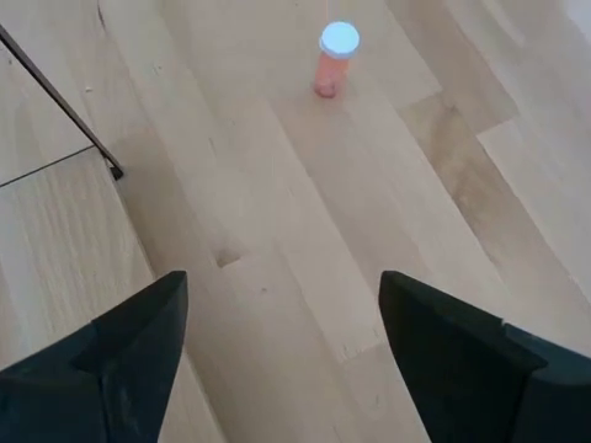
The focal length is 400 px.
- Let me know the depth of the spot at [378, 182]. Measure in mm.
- 326 mm
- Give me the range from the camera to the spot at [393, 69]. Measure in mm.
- 354 mm
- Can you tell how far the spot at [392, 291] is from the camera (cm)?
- 11 cm
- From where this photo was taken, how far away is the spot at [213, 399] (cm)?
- 27 cm
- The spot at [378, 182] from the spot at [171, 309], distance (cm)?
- 26 cm
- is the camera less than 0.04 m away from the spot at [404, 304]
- no
